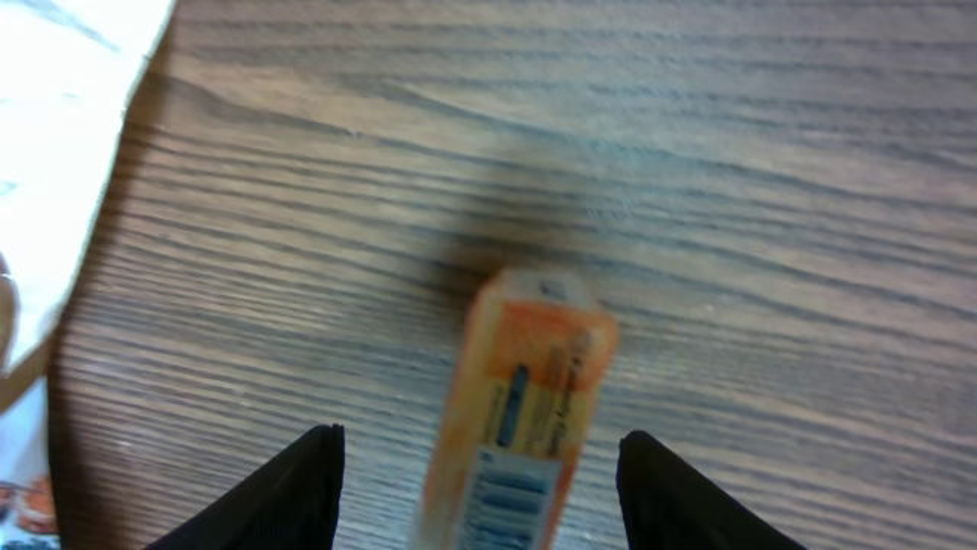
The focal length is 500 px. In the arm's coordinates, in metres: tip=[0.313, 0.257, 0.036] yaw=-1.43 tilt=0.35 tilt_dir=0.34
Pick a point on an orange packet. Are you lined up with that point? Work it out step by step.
Orange packet: at (541, 330)
Where the gripper would land: (483, 454)
Offset right in the picture ~ 0.011 m
Offset up in the picture ~ 0.026 m
Picture right, in the arm's axes = (cos(yaw), sin(yaw)) = (cos(-1.43), sin(-1.43)) = (0.140, -0.990)
Picture up, in the arm's axes = (-sin(yaw), cos(yaw)) = (0.990, 0.140)
Move = offset right * picture right + offset up * picture up = 0.011 * (0.140, -0.990) + 0.026 * (0.990, 0.140) = (0.027, -0.007) m
Target = tip + move = (0.313, 0.257) + (0.027, -0.007) = (0.340, 0.250) m
Distance to move = sqrt(0.027**2 + (-0.007)**2) = 0.028 m
Lined up (within 0.02 m)? 0.028 >= 0.02, so no
